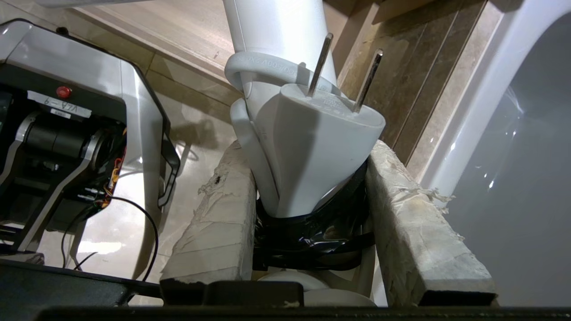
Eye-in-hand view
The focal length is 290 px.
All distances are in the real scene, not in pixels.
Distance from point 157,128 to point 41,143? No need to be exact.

21 centimetres

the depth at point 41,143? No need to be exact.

55 centimetres

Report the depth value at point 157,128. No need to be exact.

63 centimetres

